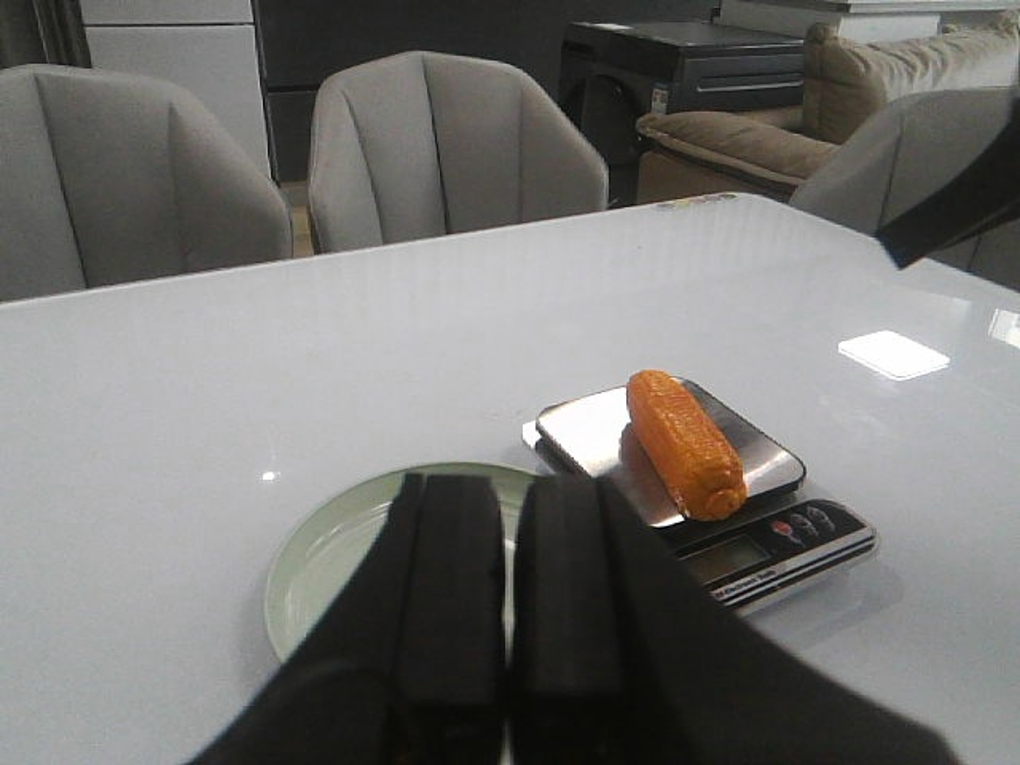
Where along the depth axis is the scale, counting from the camera?
A: 97.3 cm
B: 67.1 cm
C: 46.3 cm
D: 32.0 cm
Answer: C: 46.3 cm
How wide is the corn, so I know how far to open the claw?
A: 2.4 cm
B: 1.3 cm
C: 0.7 cm
D: 4.2 cm
Answer: D: 4.2 cm
Tell me how far into the scene the corn sits, measured from the camera.
A: 30.7 cm
B: 44.0 cm
Answer: B: 44.0 cm
Estimate the true distance between the scale located at 784,541 and the plate located at 327,545.
A: 14.5 cm
B: 7.8 cm
C: 26.9 cm
D: 50.1 cm
Answer: C: 26.9 cm
